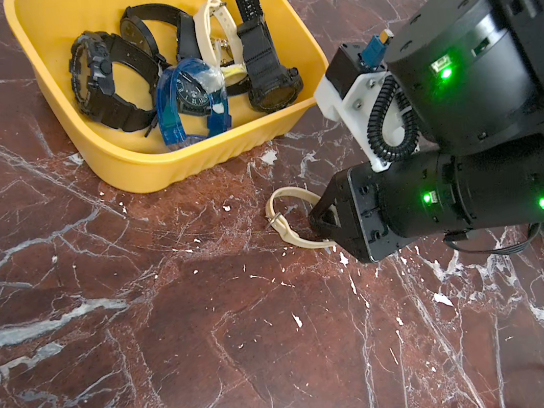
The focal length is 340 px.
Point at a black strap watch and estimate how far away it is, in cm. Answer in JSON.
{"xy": [98, 50], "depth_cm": 24.8}
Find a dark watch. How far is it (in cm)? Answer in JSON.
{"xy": [136, 33], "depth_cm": 29.4}
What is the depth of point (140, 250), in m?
0.27
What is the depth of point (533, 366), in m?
0.41
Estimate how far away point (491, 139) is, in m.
0.16
